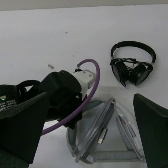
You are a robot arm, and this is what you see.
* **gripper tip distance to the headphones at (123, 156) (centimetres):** 27.9
